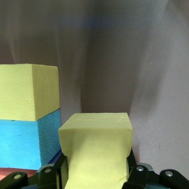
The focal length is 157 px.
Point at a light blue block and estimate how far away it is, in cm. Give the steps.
Location: (18, 143)
Edges: (24, 120), (30, 169)
Span in pixels = sqrt((30 - 24)**2 + (169 - 120)**2) = 49 px
Actual span ~ 5.6 cm
Depth = focal length * actual span / span in pixels = 157 * 5.6 / 49 = 17.9 cm
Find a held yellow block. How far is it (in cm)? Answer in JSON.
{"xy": [95, 151], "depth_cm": 13.2}
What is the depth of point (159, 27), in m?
0.191
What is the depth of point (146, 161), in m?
0.218
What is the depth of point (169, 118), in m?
0.206
